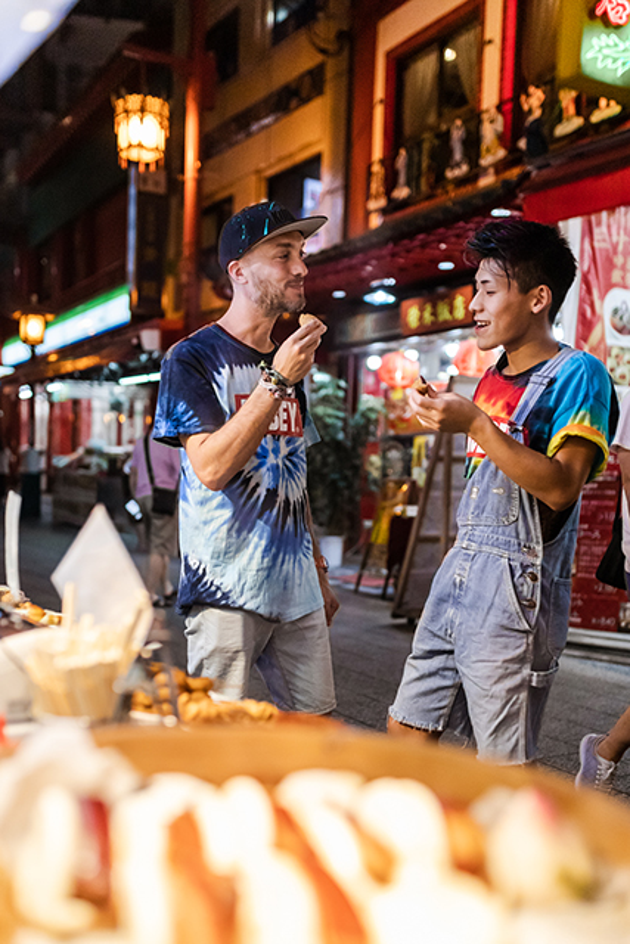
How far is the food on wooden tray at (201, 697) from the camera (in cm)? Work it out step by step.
Edges: (146, 670), (279, 715)
True span ≈ 21.2 cm
Span in the image = √((279 - 146)² + (715 - 670)²) = 140 px
Focal length ≈ 850 px
Distance from the camera = focal length × true span / span in the image = 850 × 21.2 / 140 = 128.7 cm
